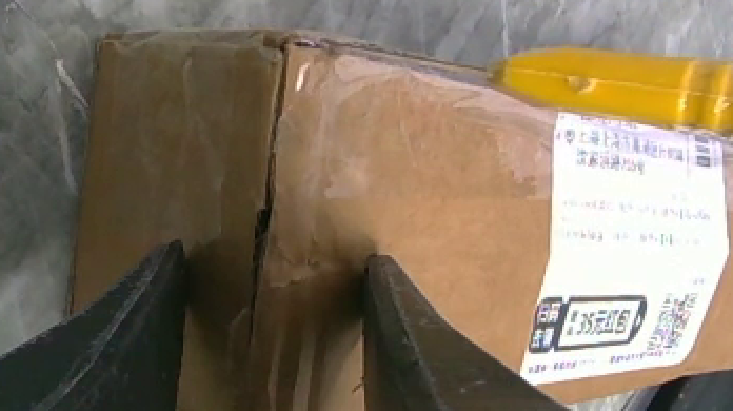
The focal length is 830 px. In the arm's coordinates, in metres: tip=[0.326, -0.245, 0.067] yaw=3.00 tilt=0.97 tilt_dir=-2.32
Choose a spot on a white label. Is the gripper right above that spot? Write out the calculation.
White label: at (639, 245)
Spot straight below the gripper: (274, 269)
Gap right in the image ≈ 0.096 m
Gap up in the image ≈ -0.006 m, ignoring height (the point only appears above the landing spot because of the viewpoint)
Image right, in the arm's axes = (cos(yaw), sin(yaw)) = (cos(3.00), sin(3.00)) = (-0.990, 0.141)
Image up, in the arm's axes = (-sin(yaw), cos(yaw)) = (-0.141, -0.990)
Move = gap right · image right + gap up · image up = 0.096 · (-0.990, 0.141) + (-0.006) · (-0.141, -0.990) = (-0.094, 0.019) m
Goal = tip + move = (0.326, -0.245) + (-0.094, 0.019) = (0.232, -0.226) m
Distance to move = √((-0.094)² + 0.019²) = 0.096 m
Lined up (within 0.02 m)? 0.096 ≥ 0.02, so no
